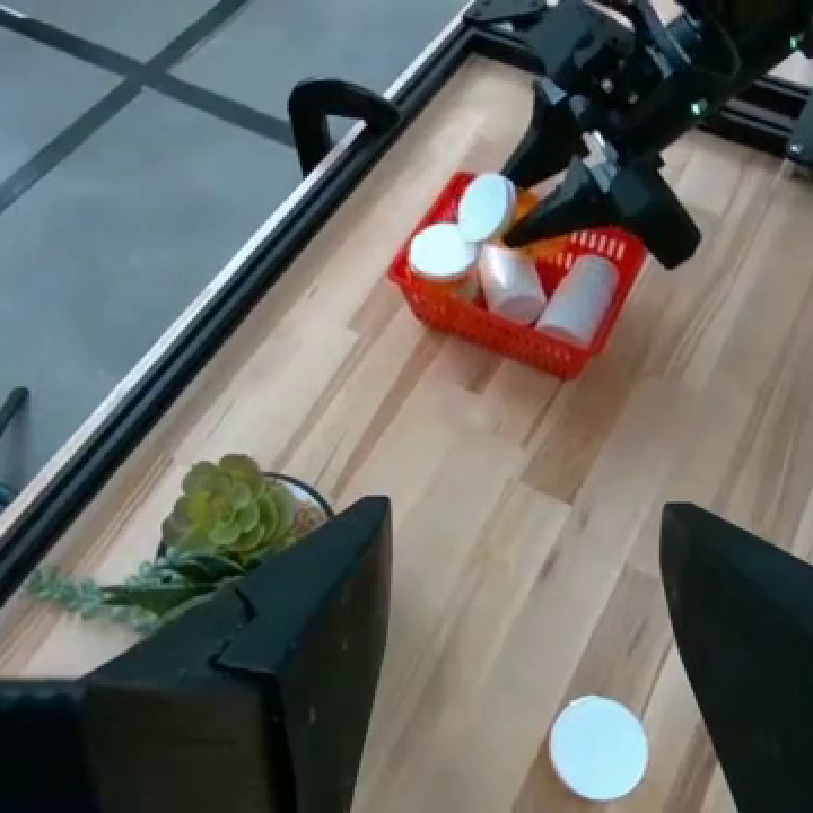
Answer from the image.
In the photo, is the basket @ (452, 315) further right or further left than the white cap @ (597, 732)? left
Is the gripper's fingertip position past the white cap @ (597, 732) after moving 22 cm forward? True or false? true
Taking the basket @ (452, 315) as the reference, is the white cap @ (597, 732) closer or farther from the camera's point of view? closer
